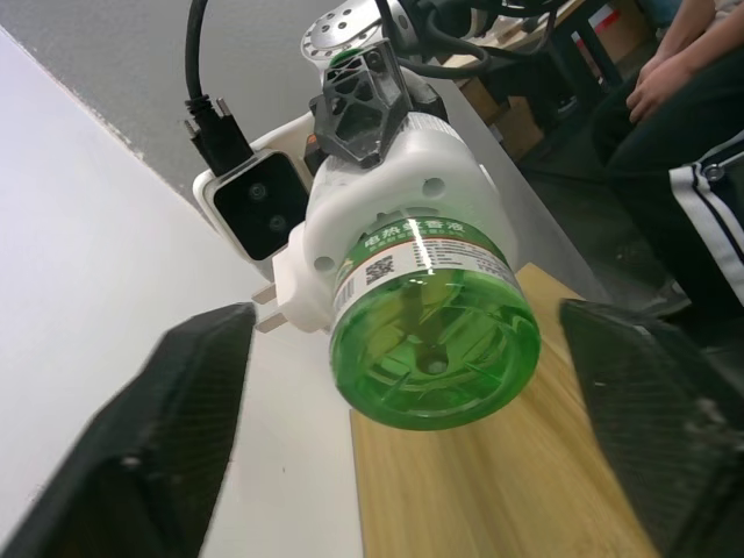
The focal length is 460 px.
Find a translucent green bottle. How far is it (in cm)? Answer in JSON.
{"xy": [435, 337], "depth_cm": 10.2}
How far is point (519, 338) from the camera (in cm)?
10.1
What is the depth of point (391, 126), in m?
0.126
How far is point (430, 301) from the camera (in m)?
0.097
